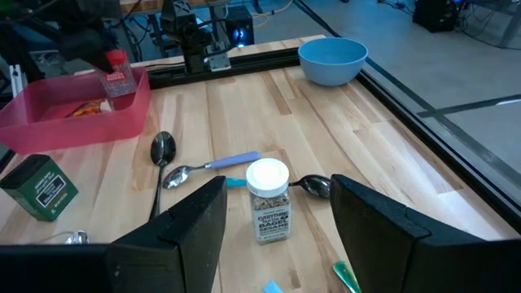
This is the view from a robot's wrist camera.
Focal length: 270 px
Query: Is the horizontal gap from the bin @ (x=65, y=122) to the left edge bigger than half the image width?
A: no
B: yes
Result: A: no
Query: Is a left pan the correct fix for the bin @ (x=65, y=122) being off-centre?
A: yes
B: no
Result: A: yes
